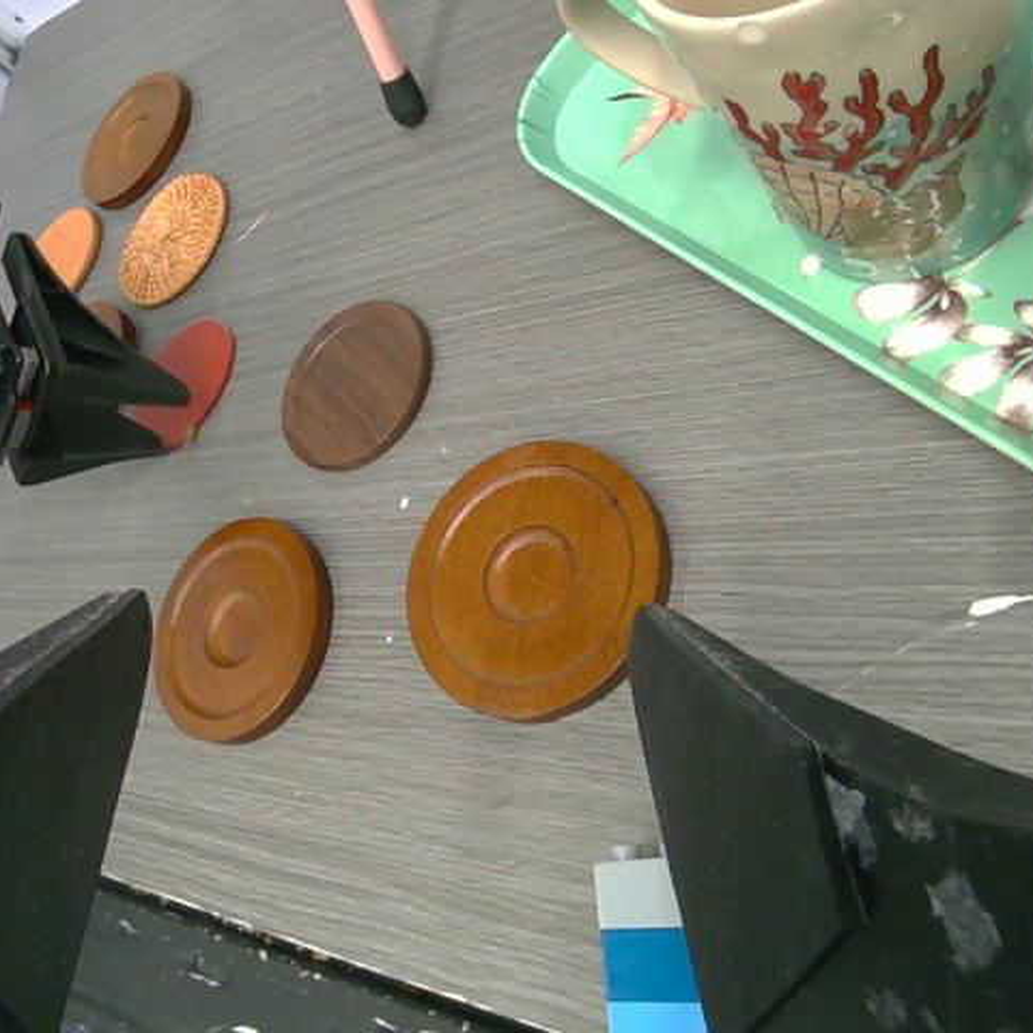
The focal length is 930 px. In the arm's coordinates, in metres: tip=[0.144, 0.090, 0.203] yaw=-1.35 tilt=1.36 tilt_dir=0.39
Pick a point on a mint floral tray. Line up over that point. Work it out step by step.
Mint floral tray: at (954, 334)
Spot straight below the gripper: (764, 776)
Gap right in the picture ≈ 0.082 m
Gap up in the picture ≈ 0.131 m
Picture right, in the arm's axes = (cos(yaw), sin(yaw)) = (cos(-1.35), sin(-1.35)) = (0.219, -0.976)
Picture up, in the arm's axes = (-sin(yaw), cos(yaw)) = (0.976, 0.219)
Move = gap right × picture right + gap up × picture up = 0.082 × (0.219, -0.976) + 0.131 × (0.976, 0.219) = (0.146, -0.051) m
Target = tip + move = (0.144, 0.090) + (0.146, -0.051) = (0.290, 0.039) m
Distance to move = √(0.146² + (-0.051)²) = 0.155 m
Lined up before the move (within 0.02 m)? 0.155 ≥ 0.02, so no
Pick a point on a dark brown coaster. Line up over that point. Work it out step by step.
Dark brown coaster: at (358, 381)
Spot straight below the gripper: (764, 776)
Gap right in the picture ≈ -0.162 m
Gap up in the picture ≈ 0.200 m
Picture right, in the arm's axes = (cos(yaw), sin(yaw)) = (cos(-1.35), sin(-1.35)) = (0.219, -0.976)
Picture up, in the arm's axes = (-sin(yaw), cos(yaw)) = (0.976, 0.219)
Move = gap right × picture right + gap up × picture up = -0.162 × (0.219, -0.976) + 0.200 × (0.976, 0.219) = (0.160, 0.202) m
Target = tip + move = (0.144, 0.090) + (0.160, 0.202) = (0.304, 0.292) m
Distance to move = √(0.160² + 0.202²) = 0.258 m
Lined up before the move (within 0.02 m)? 0.258 ≥ 0.02, so no
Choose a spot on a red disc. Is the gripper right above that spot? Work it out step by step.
Red disc: at (201, 354)
Spot straight below the gripper: (764, 776)
Gap right in the picture ≈ -0.284 m
Gap up in the picture ≈ 0.267 m
Picture right, in the arm's axes = (cos(yaw), sin(yaw)) = (cos(-1.35), sin(-1.35)) = (0.219, -0.976)
Picture up, in the arm's axes = (-sin(yaw), cos(yaw)) = (0.976, 0.219)
Move = gap right × picture right + gap up × picture up = -0.284 × (0.219, -0.976) + 0.267 × (0.976, 0.219) = (0.198, 0.336) m
Target = tip + move = (0.144, 0.090) + (0.198, 0.336) = (0.342, 0.426) m
Distance to move = √(0.198² + 0.336²) = 0.390 m
Lined up (within 0.02 m)? 0.390 ≥ 0.02, so no
